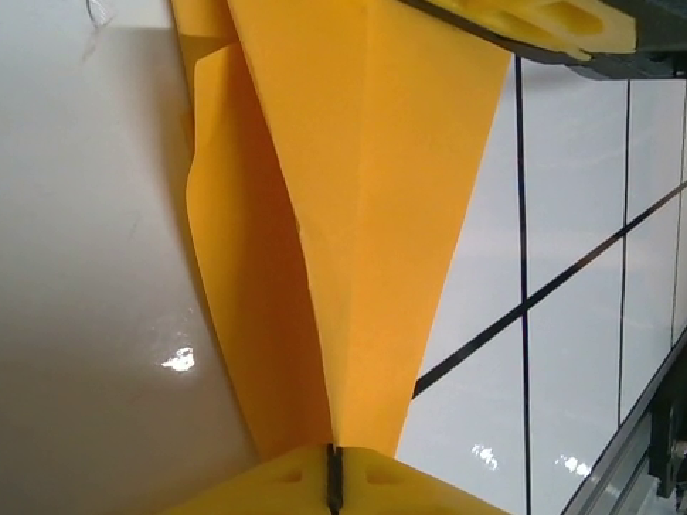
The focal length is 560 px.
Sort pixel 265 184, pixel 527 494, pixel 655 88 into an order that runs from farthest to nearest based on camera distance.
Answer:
pixel 655 88 → pixel 527 494 → pixel 265 184

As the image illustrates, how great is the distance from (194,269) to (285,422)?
0.103 ft

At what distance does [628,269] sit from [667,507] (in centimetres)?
21.8

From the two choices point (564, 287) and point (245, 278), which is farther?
point (564, 287)

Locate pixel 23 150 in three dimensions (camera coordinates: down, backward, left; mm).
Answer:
(-13, -66, 38)

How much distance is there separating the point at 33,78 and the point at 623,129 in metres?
0.23

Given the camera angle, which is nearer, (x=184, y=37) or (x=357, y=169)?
(x=184, y=37)

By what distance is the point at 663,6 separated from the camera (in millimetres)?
68

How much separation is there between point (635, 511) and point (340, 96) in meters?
0.32

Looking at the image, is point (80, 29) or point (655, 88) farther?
point (655, 88)

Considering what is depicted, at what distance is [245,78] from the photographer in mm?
83

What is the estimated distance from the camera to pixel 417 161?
11.7 centimetres

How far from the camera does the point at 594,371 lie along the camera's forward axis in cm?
23.5

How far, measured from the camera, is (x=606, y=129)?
0.709 ft

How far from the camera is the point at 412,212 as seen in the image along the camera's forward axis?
0.386 feet

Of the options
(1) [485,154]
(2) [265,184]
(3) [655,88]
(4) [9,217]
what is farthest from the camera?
(3) [655,88]

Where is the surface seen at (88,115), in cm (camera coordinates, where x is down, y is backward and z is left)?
(-1.8, -7.1, 3.3)

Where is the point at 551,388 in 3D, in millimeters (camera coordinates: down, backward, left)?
(47, -201, -74)

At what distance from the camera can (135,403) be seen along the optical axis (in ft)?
0.26

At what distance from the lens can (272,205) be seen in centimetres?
8.9

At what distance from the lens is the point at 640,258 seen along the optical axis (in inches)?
10.67

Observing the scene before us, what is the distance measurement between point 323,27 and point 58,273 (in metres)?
0.06

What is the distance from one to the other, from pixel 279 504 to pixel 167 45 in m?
0.06
